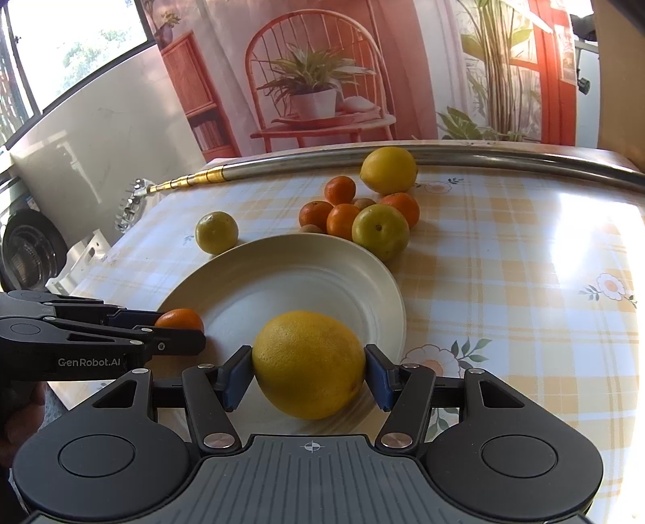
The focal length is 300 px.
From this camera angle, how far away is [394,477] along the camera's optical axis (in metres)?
0.046

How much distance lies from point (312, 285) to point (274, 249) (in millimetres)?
51

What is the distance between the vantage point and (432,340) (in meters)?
0.179

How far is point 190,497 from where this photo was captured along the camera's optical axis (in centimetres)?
3.9

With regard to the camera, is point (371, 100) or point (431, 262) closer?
point (431, 262)

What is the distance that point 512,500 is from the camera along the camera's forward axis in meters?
0.033

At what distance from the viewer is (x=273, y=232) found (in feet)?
1.063

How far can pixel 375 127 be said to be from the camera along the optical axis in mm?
724

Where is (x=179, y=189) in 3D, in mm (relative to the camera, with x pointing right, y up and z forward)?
(-263, 189, 556)

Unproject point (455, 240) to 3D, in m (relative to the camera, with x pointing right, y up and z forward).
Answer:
(0.127, 0.035, 0.238)

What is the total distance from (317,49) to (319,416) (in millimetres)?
820

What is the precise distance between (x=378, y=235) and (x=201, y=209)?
12.59 inches

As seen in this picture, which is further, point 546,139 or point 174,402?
point 546,139

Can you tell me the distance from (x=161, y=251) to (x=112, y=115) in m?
1.119

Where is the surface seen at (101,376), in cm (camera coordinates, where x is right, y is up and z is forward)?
(-10.5, -4.8, 12.0)

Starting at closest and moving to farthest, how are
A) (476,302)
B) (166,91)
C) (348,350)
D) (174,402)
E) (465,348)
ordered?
(174,402) → (348,350) → (465,348) → (476,302) → (166,91)

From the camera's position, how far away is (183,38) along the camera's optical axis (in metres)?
0.670

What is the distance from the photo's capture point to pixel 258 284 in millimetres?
257

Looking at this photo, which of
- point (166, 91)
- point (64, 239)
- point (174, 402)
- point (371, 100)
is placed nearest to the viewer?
point (174, 402)

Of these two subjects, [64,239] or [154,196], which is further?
[64,239]

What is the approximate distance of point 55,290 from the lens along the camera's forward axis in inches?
34.37

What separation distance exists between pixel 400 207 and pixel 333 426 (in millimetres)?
193

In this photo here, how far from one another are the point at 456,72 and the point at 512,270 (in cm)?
60.8
